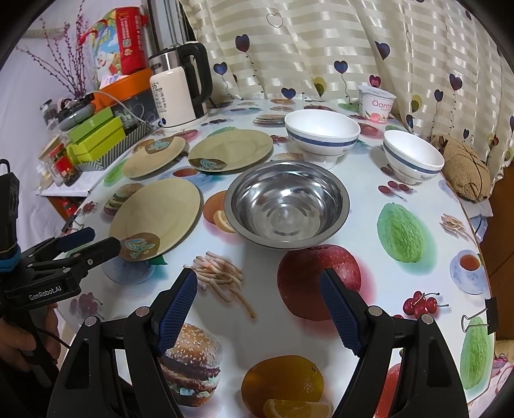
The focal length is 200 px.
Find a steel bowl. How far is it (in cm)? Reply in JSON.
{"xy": [281, 205], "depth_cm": 23.6}
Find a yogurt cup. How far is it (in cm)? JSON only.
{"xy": [375, 102], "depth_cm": 37.6}
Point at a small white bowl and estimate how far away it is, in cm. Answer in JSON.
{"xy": [327, 138], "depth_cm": 21.9}
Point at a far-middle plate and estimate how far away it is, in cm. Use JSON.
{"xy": [238, 148], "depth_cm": 33.9}
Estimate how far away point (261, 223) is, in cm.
22.4
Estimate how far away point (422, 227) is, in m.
0.19
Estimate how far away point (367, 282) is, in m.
0.17
